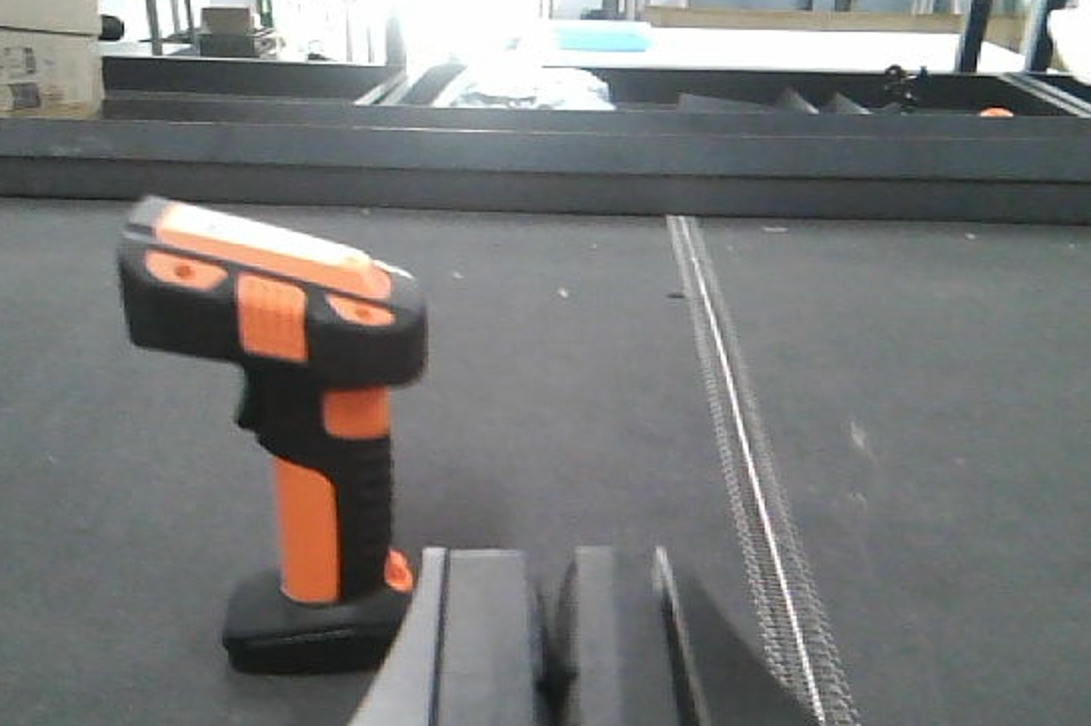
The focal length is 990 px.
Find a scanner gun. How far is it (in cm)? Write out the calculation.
Position in the image: (299, 437)
Endpoints: (261, 223), (327, 640)
Size in the image = sqrt((327 - 261)**2 + (640 - 223)**2) = 422 px
Physical size ~ 16.3 cm
Depth = focal length * physical size / size in the image = 990 * 16.3 / 422 = 38.2 cm
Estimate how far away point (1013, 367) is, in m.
0.67
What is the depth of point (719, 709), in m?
0.09
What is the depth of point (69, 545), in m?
0.47
